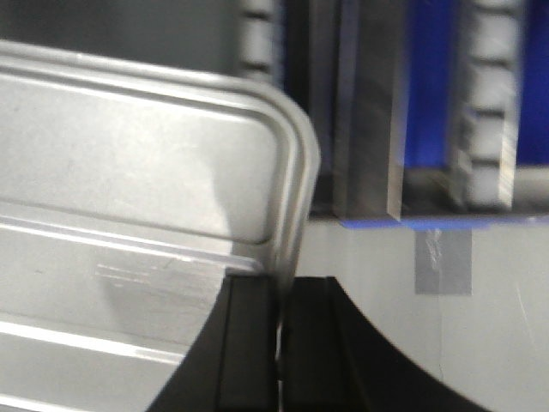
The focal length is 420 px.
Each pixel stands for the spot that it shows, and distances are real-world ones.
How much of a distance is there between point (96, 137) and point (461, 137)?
0.248m

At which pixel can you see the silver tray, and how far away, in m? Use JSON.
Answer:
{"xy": [128, 163], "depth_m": 0.116}

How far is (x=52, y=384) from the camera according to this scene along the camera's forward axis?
0.144 meters

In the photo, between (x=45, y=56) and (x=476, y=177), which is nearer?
(x=45, y=56)

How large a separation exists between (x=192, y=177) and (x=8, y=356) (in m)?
0.092

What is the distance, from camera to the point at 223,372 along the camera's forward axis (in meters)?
0.073

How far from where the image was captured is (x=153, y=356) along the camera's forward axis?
0.137 metres

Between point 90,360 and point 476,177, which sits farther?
point 476,177

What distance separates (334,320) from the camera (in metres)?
0.089

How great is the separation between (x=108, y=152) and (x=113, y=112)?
11 mm

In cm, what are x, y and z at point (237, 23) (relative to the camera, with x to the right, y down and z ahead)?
(-2.6, -11.9, 30.1)

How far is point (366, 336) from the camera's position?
0.269 ft

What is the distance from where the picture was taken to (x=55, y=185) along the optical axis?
0.120 metres

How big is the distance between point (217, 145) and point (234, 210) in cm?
1.9

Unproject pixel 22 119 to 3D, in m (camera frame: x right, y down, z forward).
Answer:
(-0.070, -0.020, 0.118)

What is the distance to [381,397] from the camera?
0.063m

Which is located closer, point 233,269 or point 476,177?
point 233,269

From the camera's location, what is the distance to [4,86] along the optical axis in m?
0.115
